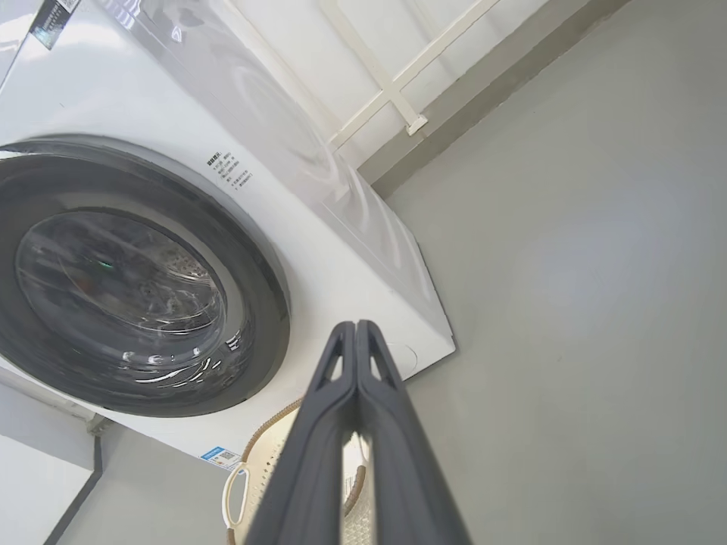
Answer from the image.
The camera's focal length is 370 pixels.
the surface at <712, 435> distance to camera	373 millimeters.
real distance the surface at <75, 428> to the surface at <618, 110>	2292 millimeters.
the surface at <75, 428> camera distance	1620 millimeters.
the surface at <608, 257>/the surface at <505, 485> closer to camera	The surface at <505, 485>.
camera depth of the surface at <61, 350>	565 millimeters.
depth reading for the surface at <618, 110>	768 millimeters.
